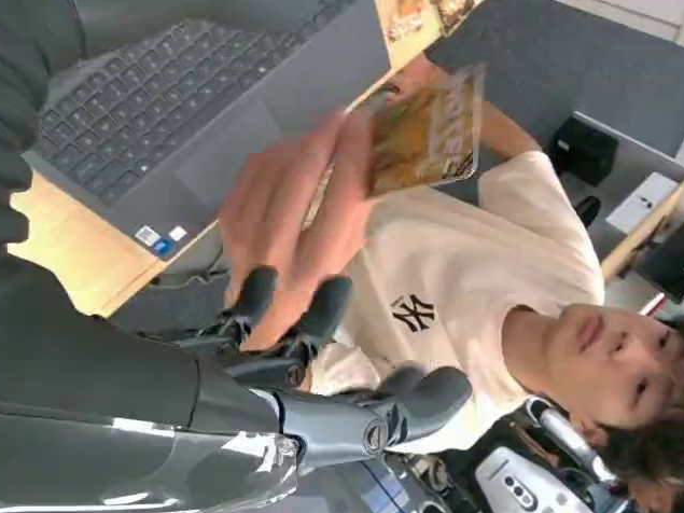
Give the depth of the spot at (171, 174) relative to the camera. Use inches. 18.7 in.
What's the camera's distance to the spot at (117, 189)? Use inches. 17.7 in.
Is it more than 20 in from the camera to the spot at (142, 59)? No.
